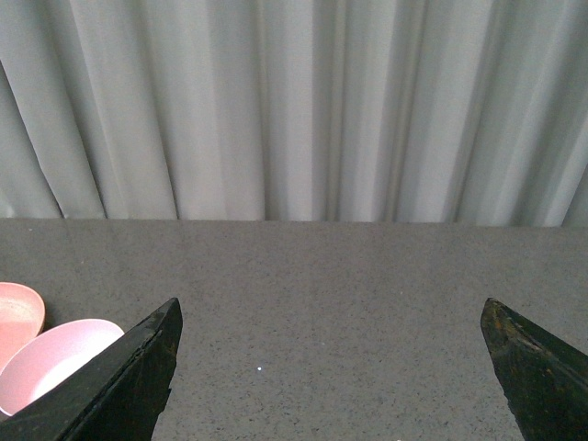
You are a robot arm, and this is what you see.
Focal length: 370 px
In this picture, the plate at (x=62, y=349) is left of the gripper or right? -> left
For this image, determine the depth of the plate at (x=62, y=349). Roughly is fine. -> 16 in
The plate at (x=62, y=349) relative to the end effector axis, up/down, as seen from the wrist camera? Roughly is fine. -> 10 in down
